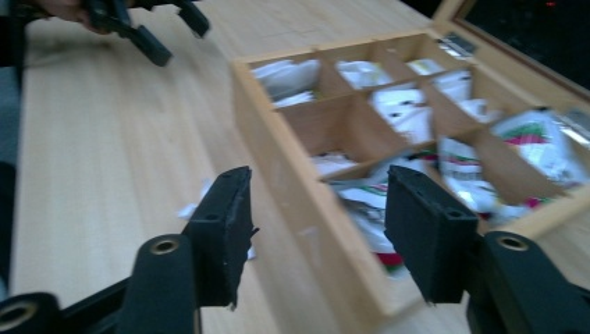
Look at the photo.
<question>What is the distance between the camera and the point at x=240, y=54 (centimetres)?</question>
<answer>40.6</answer>
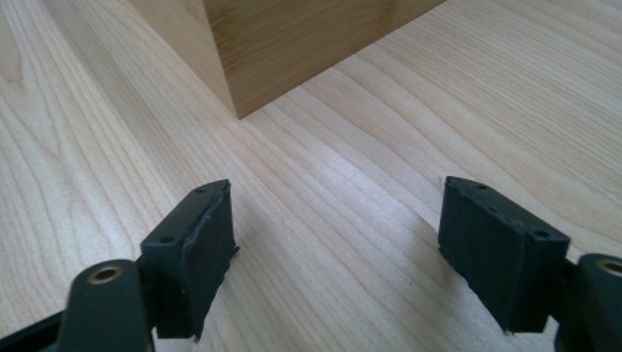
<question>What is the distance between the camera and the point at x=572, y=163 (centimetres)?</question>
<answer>11.9</answer>
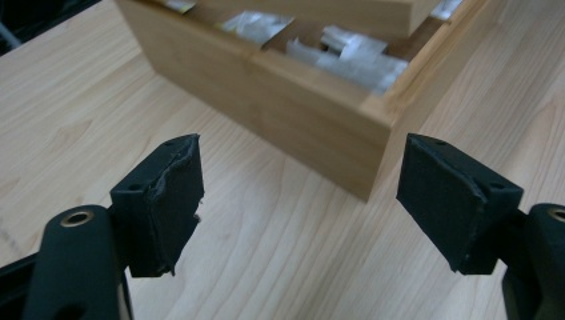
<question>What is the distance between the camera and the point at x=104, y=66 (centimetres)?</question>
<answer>28.9</answer>
